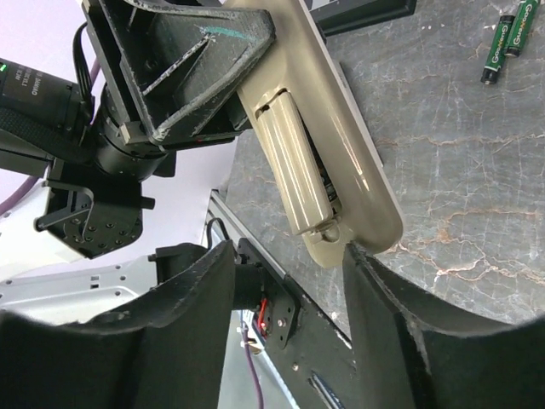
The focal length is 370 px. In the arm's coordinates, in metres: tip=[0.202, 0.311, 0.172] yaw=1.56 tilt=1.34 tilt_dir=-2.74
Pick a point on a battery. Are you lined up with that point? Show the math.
Battery: at (496, 57)
Spot straight below the gripper: (325, 249)
Offset right in the image ≈ 0.012 m
Offset up in the image ≈ 0.132 m
Image right, in the arm's axes = (cos(yaw), sin(yaw)) = (cos(1.56), sin(1.56)) = (0.011, 1.000)
Image up, in the arm's axes = (-sin(yaw), cos(yaw)) = (-1.000, 0.011)
Move = offset right × image right + offset up × image up = 0.012 × (0.011, 1.000) + 0.132 × (-1.000, 0.011) = (-0.132, 0.013) m
Target = tip + move = (0.202, 0.311) + (-0.132, 0.013) = (0.070, 0.324) m
Distance to move = √((-0.132)² + 0.013²) = 0.133 m
Lined up (within 0.02 m)? 0.133 ≥ 0.02, so no
